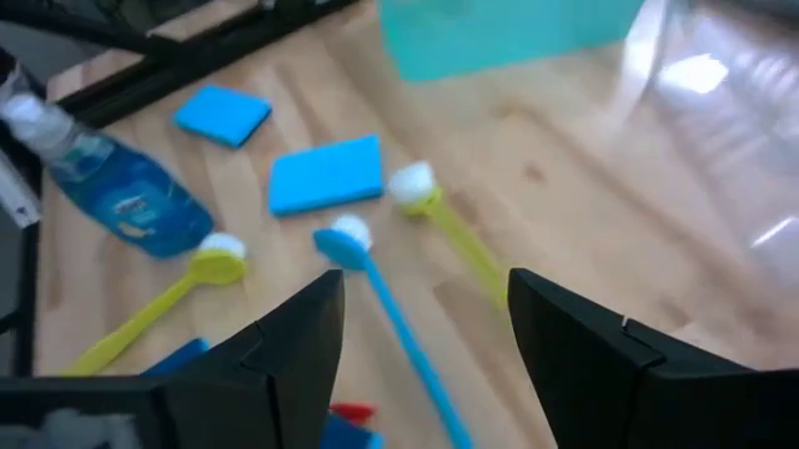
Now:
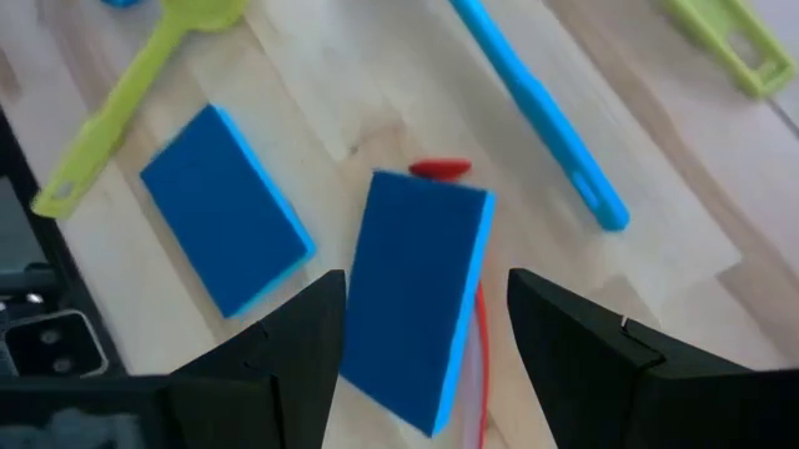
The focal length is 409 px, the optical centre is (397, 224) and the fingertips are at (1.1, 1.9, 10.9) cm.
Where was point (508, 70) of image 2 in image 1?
[406, 342]
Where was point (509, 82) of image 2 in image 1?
[409, 349]
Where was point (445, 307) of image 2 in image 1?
out of view
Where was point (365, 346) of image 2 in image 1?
out of view
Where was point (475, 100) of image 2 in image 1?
[385, 359]
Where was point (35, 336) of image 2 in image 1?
out of view
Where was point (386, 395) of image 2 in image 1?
out of view
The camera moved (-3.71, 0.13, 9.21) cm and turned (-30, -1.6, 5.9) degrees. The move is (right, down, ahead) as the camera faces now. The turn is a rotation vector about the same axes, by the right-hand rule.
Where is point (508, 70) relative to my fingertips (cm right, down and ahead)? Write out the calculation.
In image 1: (406, 342)
Lens distortion: small
Without the rotation = (406, 342) rotated by (30, 1.6, -5.9) degrees = (418, 121)
Disparity in x = 418 - 508 = -90 px
Pixels from centre = 418 - 397 = 21 px
Depth = (focal length * move right - pixels from centre * move ahead) / disparity = (409 * (-3.71) - 21 * 9.21) / (-90) = (-1517.39 - 193.41) / (-90) = -1710.8 / (-90) = 19.0 cm
Right of the camera = (x - centre x) * depth / focal length = (508 - 397) * 19.0 / 409 = 5.2 cm
Down from the camera = (y - centre y) * depth / focal length = (70 - 224) * 19.0 / 409 = -7.2 cm
From the fingertips = (right, down, depth) - fingertips = (5.2, -7.2, 19.0) - (1.1, 1.9, 10.9) = (4.1, -9.1, 8.1) cm
Between the fingers? no
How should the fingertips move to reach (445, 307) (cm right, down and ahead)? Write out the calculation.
In image 1: out of view, so can't triangulate
Depth by eye ~ 16.9 cm
Right of the camera = (x - centre x) * depth / focal length = (445 - 397) * 16.9 / 409 = 2.0 cm
Down from the camera = (y - centre y) * depth / focal length = (307 - 224) * 16.9 / 409 = 3.4 cm
From the fingertips = (right, down, depth) - fingertips = (2.0, 3.4, 16.9) - (1.1, 1.9, 10.9) = (0.9, 1.5, 6.0) cm
Between the fingers? no
